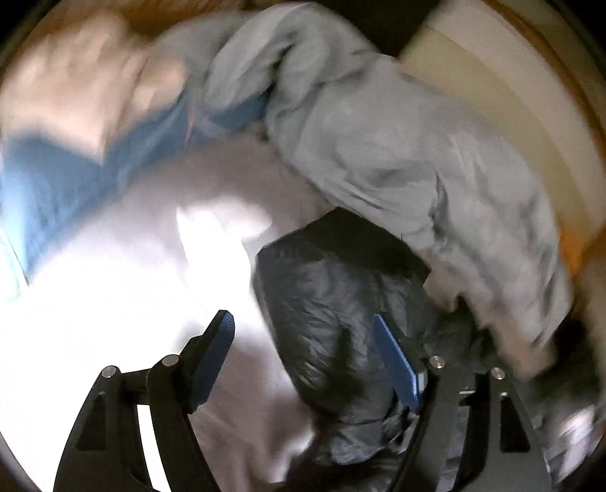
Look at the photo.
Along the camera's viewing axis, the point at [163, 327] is 0.163 meters out.
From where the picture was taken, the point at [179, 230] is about 0.224 meters away.
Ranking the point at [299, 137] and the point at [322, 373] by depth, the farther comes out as the point at [299, 137].
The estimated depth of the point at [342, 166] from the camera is 0.367 meters.
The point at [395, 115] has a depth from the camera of 0.380 meters.
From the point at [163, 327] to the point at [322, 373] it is 0.136 meters.
